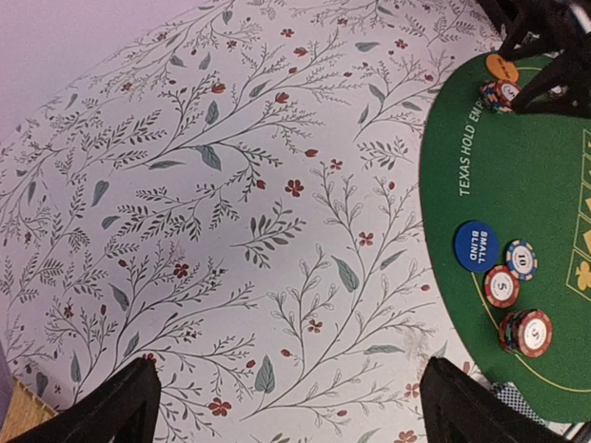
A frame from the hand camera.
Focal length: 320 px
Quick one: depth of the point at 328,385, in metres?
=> Its depth is about 0.244 metres.
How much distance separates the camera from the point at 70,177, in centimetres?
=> Roughly 31.1 centimetres.
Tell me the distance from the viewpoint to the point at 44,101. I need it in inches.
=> I'd say 13.7 inches.
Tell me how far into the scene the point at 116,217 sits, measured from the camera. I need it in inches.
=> Around 11.6 inches.
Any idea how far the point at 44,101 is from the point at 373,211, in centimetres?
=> About 46.6 centimetres apart.
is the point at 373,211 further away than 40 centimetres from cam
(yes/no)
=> No.
